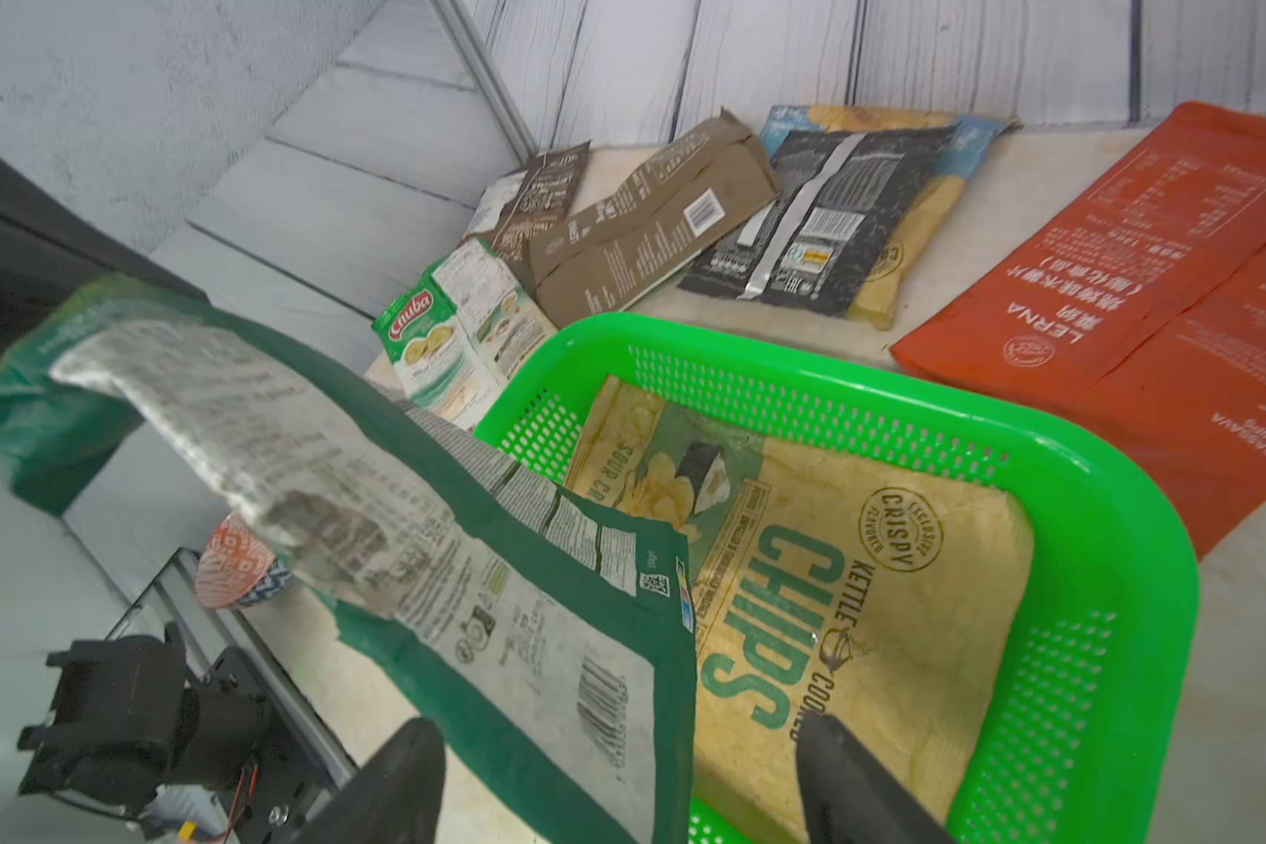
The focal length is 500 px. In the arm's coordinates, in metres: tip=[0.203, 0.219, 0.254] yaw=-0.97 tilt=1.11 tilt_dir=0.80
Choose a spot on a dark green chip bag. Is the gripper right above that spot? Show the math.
Dark green chip bag: pixel (508, 594)
Going straight down, the gripper lands at: (786, 786)
Offset right in the picture: about -0.044 m
Offset up in the picture: about 0.035 m
Picture right, in the arm's axes = (cos(yaw), sin(yaw)) = (cos(-0.97), sin(-0.97)) = (0.565, -0.825)
Picture up, in the arm's axes = (-sin(yaw), cos(yaw)) = (0.825, 0.565)
Move = offset right * picture right + offset up * picture up = -0.044 * (0.565, -0.825) + 0.035 * (0.825, 0.565) = (0.004, 0.056) m
New position = tip + move = (0.203, 0.219) + (0.004, 0.056) = (0.207, 0.275) m
Distance to move = sqrt(0.004^2 + 0.056^2) = 0.056 m
Lined up (within 0.02 m)? 0.056 >= 0.02, so no
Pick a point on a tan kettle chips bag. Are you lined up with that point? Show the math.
Tan kettle chips bag: pixel (858, 564)
Going straight down, the gripper lands at: (786, 786)
Offset right in the picture: about 0.060 m
Offset up in the picture: about 0.102 m
Picture right, in the arm's axes = (cos(yaw), sin(yaw)) = (cos(-0.97), sin(-0.97)) = (0.565, -0.825)
Picture up, in the arm's axes = (-sin(yaw), cos(yaw)) = (0.825, 0.565)
Move = offset right * picture right + offset up * picture up = 0.060 * (0.565, -0.825) + 0.102 * (0.825, 0.565) = (0.118, 0.008) m
New position = tip + move = (0.203, 0.219) + (0.118, 0.008) = (0.321, 0.227) m
Distance to move = sqrt(0.118^2 + 0.008^2) = 0.118 m
Lined up (within 0.02 m)? 0.118 >= 0.02, so no
